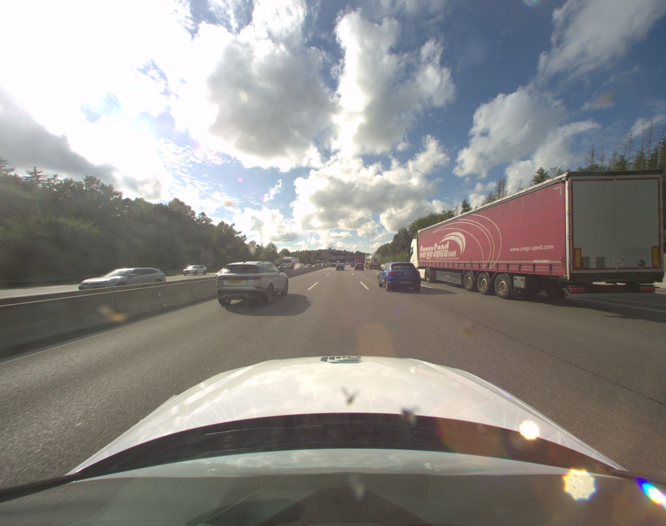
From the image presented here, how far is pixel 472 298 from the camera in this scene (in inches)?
397

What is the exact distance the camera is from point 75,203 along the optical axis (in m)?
44.9

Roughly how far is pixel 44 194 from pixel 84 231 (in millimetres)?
22678

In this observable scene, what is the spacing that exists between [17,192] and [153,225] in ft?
96.9

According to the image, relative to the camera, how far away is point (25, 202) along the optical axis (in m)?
36.4

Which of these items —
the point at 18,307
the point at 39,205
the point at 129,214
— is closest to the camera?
the point at 18,307

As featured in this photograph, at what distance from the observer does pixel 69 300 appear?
19.2 ft

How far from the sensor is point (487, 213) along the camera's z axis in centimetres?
1075

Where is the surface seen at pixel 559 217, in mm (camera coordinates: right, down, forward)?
(6436, -1256, 7234)

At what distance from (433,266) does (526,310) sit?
9960mm

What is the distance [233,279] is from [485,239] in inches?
407

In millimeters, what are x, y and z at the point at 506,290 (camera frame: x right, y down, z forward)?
(6710, 1137, 9932)

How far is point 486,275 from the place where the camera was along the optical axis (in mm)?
11065

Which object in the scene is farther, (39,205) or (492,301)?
(39,205)

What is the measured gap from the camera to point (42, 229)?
2873 centimetres

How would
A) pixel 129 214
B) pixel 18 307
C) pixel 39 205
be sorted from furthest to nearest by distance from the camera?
pixel 129 214 > pixel 39 205 > pixel 18 307

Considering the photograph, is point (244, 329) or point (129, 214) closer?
point (244, 329)

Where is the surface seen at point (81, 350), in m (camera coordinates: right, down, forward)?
(-4.70, 1.61, 4.56)

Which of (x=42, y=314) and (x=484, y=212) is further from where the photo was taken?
(x=484, y=212)

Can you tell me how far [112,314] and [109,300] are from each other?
1.32ft

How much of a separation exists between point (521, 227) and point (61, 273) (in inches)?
1869

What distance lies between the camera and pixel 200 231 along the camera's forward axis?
71453 millimetres

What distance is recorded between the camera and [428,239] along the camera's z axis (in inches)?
710
